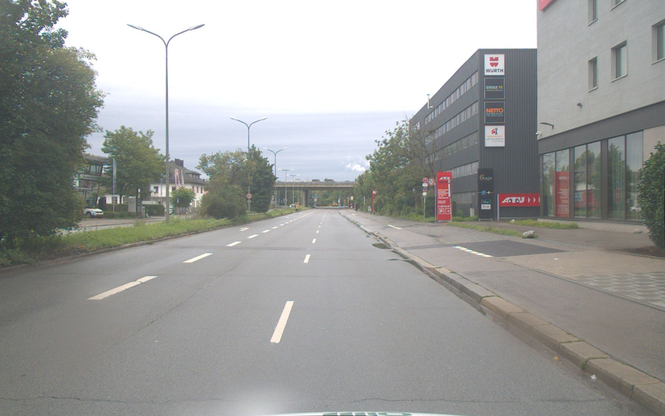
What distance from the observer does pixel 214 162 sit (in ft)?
158

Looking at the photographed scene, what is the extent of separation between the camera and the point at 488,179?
41.7 meters

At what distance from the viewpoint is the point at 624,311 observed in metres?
7.44

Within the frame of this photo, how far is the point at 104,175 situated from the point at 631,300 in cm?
7053

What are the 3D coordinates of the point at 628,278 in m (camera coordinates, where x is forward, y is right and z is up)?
(10.07, 5.23, -1.27)

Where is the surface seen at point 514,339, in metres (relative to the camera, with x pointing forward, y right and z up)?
(6.46, 2.04, -1.48)

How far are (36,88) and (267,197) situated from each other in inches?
2093

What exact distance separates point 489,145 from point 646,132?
1929cm

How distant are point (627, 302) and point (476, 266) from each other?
5.33m

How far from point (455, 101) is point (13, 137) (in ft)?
138

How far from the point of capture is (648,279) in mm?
9848

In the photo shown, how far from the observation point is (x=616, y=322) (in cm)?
670

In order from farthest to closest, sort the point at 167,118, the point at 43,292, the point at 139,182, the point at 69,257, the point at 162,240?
the point at 139,182 > the point at 167,118 > the point at 162,240 > the point at 69,257 > the point at 43,292

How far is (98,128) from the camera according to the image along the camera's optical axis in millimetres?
16324

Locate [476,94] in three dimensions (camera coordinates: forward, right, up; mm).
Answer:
(42955, 10636, 8070)

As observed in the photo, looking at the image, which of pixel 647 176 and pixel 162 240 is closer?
pixel 647 176

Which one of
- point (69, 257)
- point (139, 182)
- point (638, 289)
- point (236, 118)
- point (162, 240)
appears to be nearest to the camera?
point (638, 289)

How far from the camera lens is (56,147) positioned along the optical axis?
1392 cm

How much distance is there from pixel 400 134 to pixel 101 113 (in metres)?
41.4

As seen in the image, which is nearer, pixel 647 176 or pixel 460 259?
pixel 647 176

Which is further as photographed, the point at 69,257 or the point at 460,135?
the point at 460,135

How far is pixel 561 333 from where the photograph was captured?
638cm

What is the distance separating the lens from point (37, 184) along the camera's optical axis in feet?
45.5
